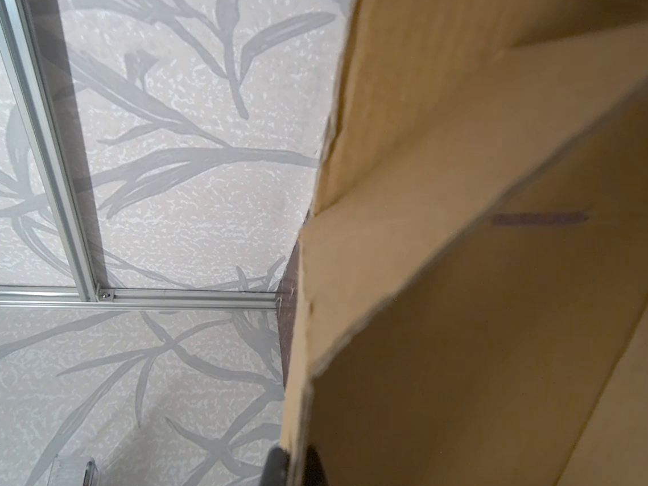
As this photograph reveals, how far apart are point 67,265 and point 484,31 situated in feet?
2.696

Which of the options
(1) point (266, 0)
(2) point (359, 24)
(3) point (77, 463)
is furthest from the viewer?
(3) point (77, 463)

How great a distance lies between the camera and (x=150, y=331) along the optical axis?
790 millimetres

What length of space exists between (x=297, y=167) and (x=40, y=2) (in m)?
0.374

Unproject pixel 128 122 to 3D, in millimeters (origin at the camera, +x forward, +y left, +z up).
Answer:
(510, 272, 157)

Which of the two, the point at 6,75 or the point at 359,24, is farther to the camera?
the point at 6,75

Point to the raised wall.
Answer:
[583, 316]

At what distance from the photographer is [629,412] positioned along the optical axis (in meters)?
0.205

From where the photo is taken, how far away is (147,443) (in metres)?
0.681

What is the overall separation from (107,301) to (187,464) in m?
0.346

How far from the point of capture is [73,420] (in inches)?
26.01

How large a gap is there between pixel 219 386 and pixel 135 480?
208 millimetres

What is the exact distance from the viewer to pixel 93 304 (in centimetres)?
77.5

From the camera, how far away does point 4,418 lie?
2.057 feet

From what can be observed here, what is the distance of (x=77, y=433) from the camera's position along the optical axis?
25.67 inches

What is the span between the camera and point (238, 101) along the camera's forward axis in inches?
20.39

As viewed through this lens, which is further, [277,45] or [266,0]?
[277,45]

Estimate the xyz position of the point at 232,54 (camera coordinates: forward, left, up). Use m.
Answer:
(0.471, 0.115, 0.218)
